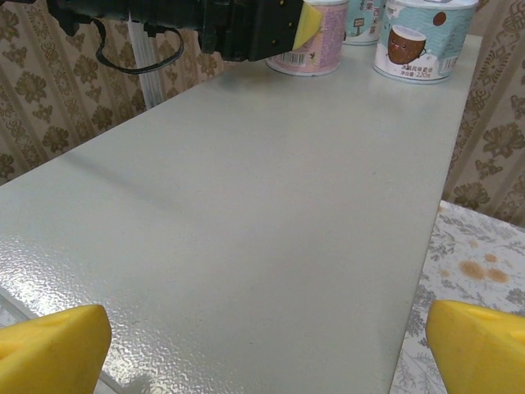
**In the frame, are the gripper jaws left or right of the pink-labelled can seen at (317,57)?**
left

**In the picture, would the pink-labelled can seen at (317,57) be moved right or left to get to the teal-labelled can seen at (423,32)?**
right

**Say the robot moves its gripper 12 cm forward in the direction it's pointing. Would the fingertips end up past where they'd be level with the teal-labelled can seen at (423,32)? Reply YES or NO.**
NO

